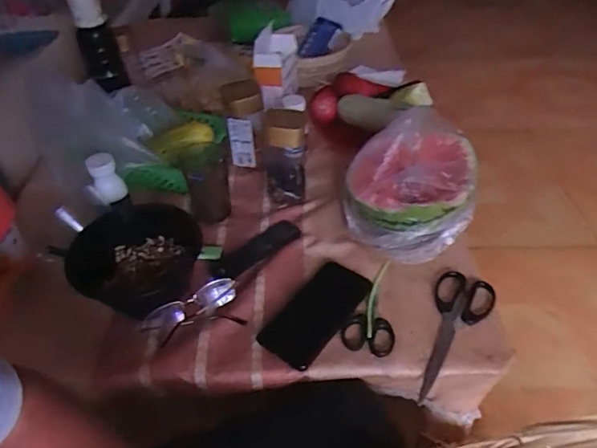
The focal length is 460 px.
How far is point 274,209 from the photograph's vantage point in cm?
74.3

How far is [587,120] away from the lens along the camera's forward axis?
70.24 inches

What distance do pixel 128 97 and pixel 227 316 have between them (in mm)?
441

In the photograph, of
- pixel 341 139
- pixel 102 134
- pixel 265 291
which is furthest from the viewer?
pixel 341 139

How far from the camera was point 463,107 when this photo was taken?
1689mm

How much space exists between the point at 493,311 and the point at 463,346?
69 millimetres

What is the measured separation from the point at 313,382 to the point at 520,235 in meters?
0.827

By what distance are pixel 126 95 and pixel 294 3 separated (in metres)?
0.566

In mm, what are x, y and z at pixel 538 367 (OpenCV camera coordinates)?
(552, 330, 1060)

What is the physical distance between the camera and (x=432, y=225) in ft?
1.939

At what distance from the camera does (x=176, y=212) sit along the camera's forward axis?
2.129ft

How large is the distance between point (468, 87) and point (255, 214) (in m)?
1.406

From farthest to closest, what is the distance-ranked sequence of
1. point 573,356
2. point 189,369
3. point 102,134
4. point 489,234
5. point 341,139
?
point 489,234
point 573,356
point 341,139
point 102,134
point 189,369

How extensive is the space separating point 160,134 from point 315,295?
399mm

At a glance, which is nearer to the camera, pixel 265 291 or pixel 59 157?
pixel 265 291

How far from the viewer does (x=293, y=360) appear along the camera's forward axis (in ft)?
1.812

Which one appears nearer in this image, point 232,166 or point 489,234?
point 232,166

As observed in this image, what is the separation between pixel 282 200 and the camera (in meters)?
0.753

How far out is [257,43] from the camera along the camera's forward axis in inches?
31.30

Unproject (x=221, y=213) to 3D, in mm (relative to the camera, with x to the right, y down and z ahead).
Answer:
(-124, -18, 745)

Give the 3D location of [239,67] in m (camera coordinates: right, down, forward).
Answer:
(-0.136, -0.361, 1.059)

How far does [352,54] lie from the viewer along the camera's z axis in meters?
1.019
